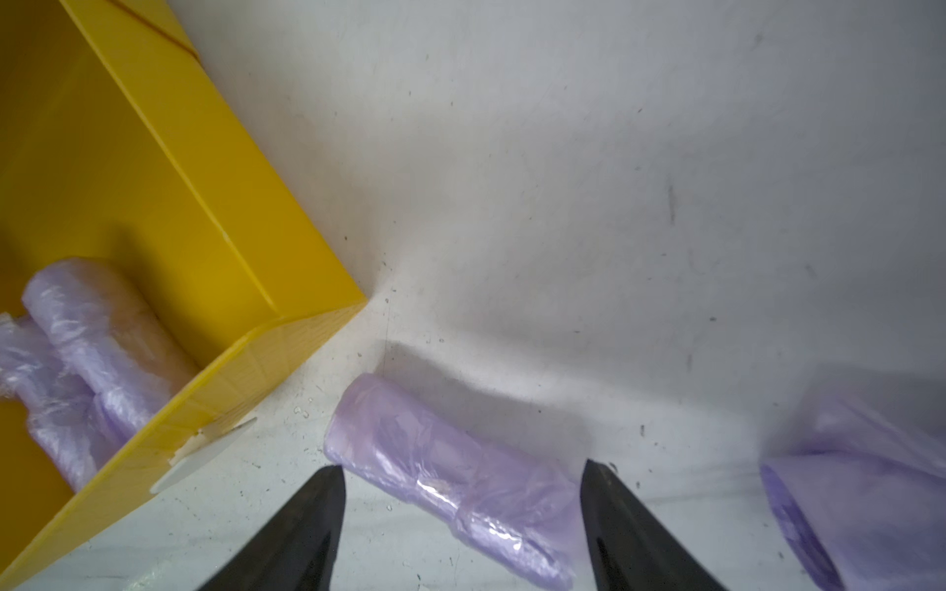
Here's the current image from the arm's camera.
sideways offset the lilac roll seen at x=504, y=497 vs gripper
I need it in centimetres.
1.4 cm to the right
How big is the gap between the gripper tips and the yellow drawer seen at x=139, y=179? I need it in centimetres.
22.3 cm
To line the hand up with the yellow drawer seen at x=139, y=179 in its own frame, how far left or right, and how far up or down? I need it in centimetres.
17.6 cm to the left, 6.0 cm up
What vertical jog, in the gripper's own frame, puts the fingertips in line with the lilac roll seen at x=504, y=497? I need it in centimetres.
2.4 cm down
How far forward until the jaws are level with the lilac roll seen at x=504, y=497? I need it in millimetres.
12 mm
